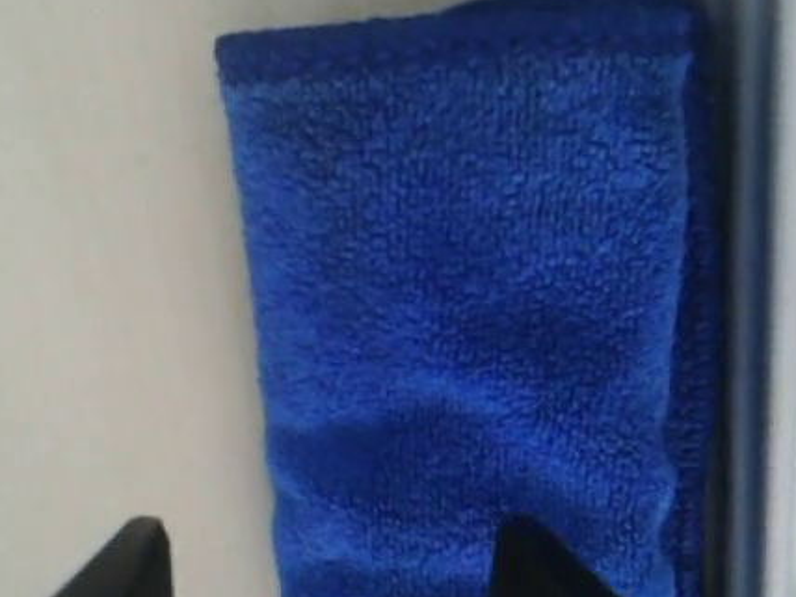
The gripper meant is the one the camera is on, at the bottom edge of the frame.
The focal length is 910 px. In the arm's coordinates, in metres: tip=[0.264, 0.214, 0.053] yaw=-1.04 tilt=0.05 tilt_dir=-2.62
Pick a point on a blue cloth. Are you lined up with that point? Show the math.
Blue cloth: pixel (477, 181)
Going straight down, the gripper lands at: (334, 472)
Error right in the image ≈ 0.018 m
Error up in the image ≈ 0.049 m
Image right, in the arm's axes = (cos(yaw), sin(yaw)) = (cos(-1.04), sin(-1.04)) = (0.506, -0.862)
Image up, in the arm's axes = (-sin(yaw), cos(yaw)) = (0.862, 0.506)
Move = error right × image right + error up × image up = 0.018 × (0.506, -0.862) + 0.049 × (0.862, 0.506) = (0.051, 0.009) m
Target = tip + move = (0.264, 0.214) + (0.051, 0.009) = (0.315, 0.223) m
Distance to move = √(0.051² + 0.009²) = 0.052 m
Lined up (within 0.02 m)? 0.052 ≥ 0.02, so no
